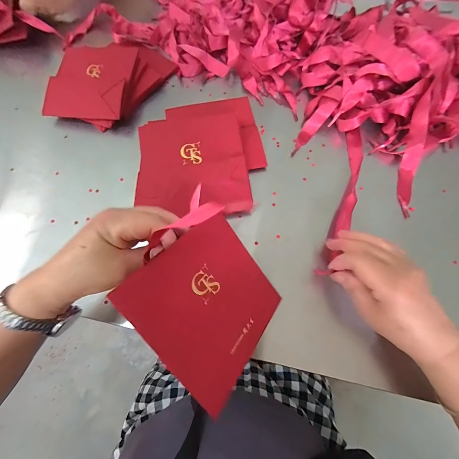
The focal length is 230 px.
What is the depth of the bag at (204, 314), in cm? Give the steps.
Edges: (148, 244), (256, 346)
Real span ≈ 14.7 cm
Span in the image = √((256 − 148)² + (346 − 244)²) = 149 px
Depth = focal length × real span / span in the image = 230 × 14.7 / 149 = 22.7 cm
